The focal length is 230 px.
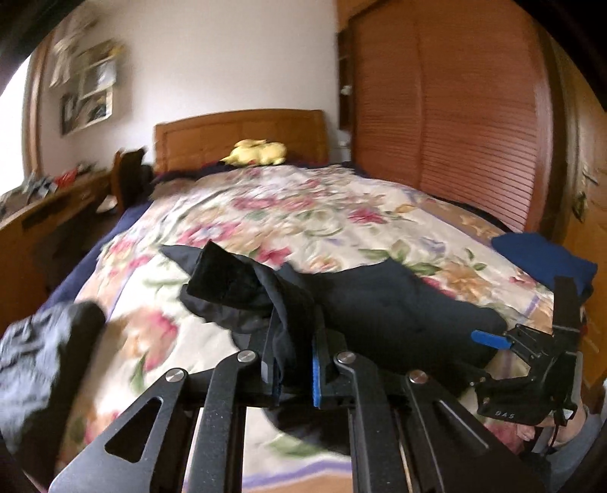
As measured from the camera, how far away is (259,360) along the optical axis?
0.08m

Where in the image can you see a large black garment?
(398,303)

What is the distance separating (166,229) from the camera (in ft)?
2.39

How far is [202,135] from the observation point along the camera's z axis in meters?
1.53

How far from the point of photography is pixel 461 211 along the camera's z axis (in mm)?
687

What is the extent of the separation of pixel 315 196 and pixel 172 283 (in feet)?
2.43

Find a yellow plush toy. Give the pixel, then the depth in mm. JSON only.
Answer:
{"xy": [258, 152], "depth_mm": 1523}

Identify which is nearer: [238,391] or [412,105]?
[238,391]

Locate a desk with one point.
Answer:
(49, 212)

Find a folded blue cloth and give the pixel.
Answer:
(542, 258)

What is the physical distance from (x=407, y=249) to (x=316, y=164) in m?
1.37

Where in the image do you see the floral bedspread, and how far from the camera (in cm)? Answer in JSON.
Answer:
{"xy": [284, 212], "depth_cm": 82.3}

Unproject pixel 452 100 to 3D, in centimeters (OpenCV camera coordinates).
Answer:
(70.0, -70.3, 71.2)

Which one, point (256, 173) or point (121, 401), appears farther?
point (256, 173)

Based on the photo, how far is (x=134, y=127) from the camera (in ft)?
4.45

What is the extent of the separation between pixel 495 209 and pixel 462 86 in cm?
56.2

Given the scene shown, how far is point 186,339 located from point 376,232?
0.55 m

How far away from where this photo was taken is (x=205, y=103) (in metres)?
1.48

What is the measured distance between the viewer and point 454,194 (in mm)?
883

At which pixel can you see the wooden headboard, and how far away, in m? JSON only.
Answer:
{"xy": [242, 133], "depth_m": 1.621}

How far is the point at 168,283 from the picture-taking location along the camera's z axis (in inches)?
17.47

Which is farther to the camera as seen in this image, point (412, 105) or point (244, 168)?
point (244, 168)

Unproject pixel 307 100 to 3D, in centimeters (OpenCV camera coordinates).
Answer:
(8.6, -133.9, 170.8)
